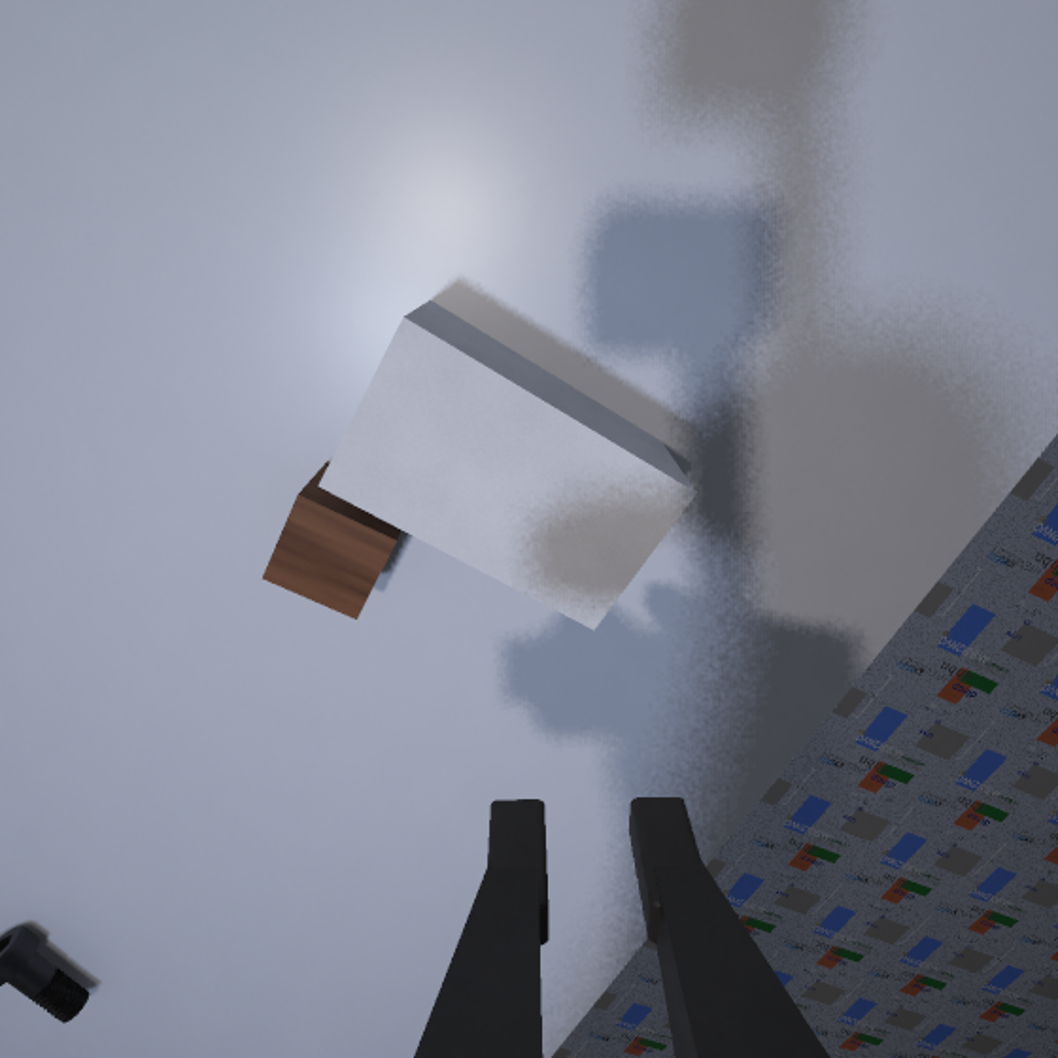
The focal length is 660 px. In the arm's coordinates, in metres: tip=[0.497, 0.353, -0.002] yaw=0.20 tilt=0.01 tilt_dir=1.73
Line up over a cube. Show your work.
Cube: pixel (331, 550)
Where the gripper would land: (560, 583)
Error right in the picture ≈ -0.075 m
Error up in the picture ≈ 0.003 m
Picture right, in the arm's axes = (cos(yaw), sin(yaw)) = (cos(0.20), sin(0.20)) = (0.980, 0.199)
Picture up, in the arm's axes = (-sin(yaw), cos(yaw)) = (-0.199, 0.980)
Move = error right · picture right + error up · picture up = -0.075 · (0.980, 0.199) + 0.003 · (-0.199, 0.980) = (-0.074, -0.012) m
New position = tip + move = (0.497, 0.353) + (-0.074, -0.012) = (0.423, 0.341) m
Distance to move = √((-0.074)² + (-0.012)²) = 0.075 m
Lined up before moving (within 0.02 m)? 0.075 ≥ 0.02, so no
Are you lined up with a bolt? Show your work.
Bolt: pixel (38, 975)
Where the gripper would land: (560, 583)
Error right in the picture ≈ -0.262 m
Error up in the picture ≈ -0.243 m
Picture right, in the arm's axes = (cos(yaw), sin(yaw)) = (cos(0.20), sin(0.20)) = (0.980, 0.199)
Picture up, in the arm's axes = (-sin(yaw), cos(yaw)) = (-0.199, 0.980)
Move = error right · picture right + error up · picture up = -0.262 · (0.980, 0.199) + (-0.243) · (-0.199, 0.980) = (-0.208, -0.290) m
New position = tip + move = (0.497, 0.353) + (-0.208, -0.290) = (0.289, 0.063) m
Distance to move = √((-0.208)² + (-0.290)²) = 0.357 m
Lined up (within 0.02 m)? 0.357 ≥ 0.02, so no
